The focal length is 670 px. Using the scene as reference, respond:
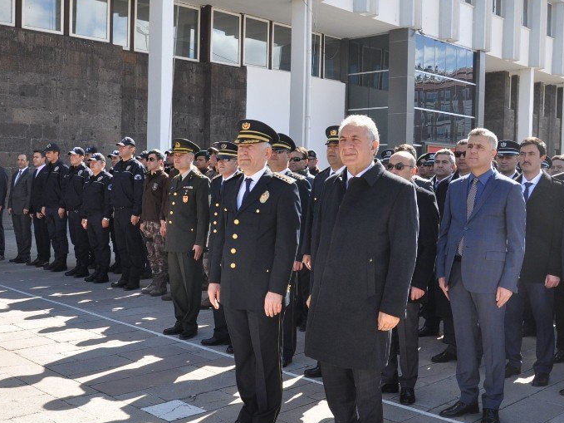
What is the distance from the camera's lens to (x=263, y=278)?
168 inches

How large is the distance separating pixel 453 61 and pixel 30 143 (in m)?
15.0

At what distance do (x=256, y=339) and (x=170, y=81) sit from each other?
12.1 m

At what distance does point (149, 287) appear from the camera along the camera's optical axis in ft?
29.9

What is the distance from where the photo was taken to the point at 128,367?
570 cm

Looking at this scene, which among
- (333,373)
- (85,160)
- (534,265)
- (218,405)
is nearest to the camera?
(333,373)

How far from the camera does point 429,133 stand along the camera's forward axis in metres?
23.2

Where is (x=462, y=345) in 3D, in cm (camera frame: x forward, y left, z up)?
(489, -128, -96)

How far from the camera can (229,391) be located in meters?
5.18

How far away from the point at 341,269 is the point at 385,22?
1883 cm

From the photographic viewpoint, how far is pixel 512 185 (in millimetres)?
4742

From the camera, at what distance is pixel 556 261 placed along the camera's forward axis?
5872 mm

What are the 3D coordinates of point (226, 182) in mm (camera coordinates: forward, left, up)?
(4747, 396, 206)

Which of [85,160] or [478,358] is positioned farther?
[85,160]

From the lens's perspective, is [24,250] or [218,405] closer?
[218,405]

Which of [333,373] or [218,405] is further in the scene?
[218,405]

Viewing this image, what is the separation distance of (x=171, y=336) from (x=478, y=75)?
21057mm

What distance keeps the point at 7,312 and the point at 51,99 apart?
10002 mm

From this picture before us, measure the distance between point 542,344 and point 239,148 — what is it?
324 cm

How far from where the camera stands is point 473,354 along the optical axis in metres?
4.84

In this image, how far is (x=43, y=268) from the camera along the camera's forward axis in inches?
435

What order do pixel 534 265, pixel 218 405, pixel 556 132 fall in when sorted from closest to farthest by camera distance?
pixel 218 405, pixel 534 265, pixel 556 132

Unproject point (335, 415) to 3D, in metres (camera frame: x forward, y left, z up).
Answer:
(3.95, -0.31, -1.20)
